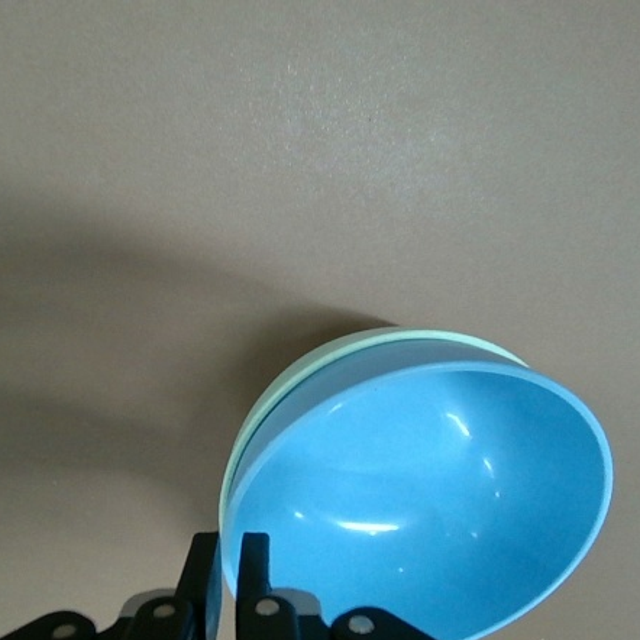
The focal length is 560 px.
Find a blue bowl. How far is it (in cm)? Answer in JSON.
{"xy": [424, 481], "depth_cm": 22.2}
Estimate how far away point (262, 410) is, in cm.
18.4
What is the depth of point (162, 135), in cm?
20.6
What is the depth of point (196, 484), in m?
0.25
